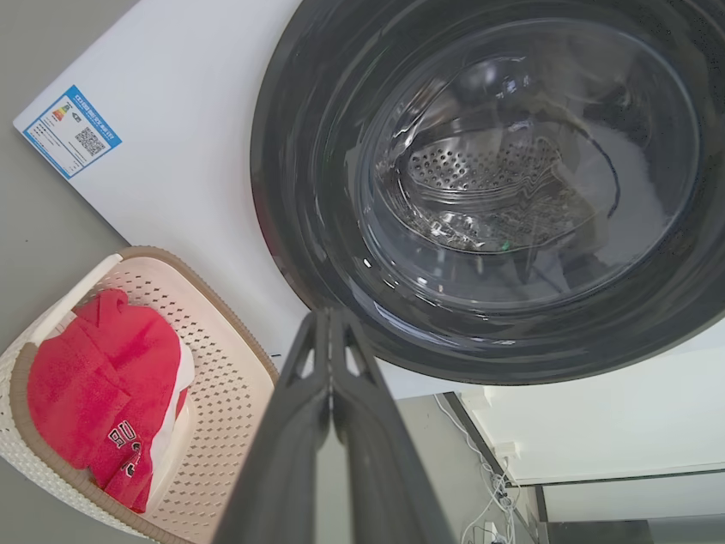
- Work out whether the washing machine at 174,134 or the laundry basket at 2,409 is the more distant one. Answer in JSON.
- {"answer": "washing machine"}
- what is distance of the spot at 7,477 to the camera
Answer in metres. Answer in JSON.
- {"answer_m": 0.367}
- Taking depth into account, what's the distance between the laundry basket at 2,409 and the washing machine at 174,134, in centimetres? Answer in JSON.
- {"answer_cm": 28.2}
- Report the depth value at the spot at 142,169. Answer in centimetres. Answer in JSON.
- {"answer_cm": 44.0}
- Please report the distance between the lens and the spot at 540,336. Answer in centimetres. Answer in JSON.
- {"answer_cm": 48.9}
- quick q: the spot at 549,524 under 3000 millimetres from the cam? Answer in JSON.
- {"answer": true}
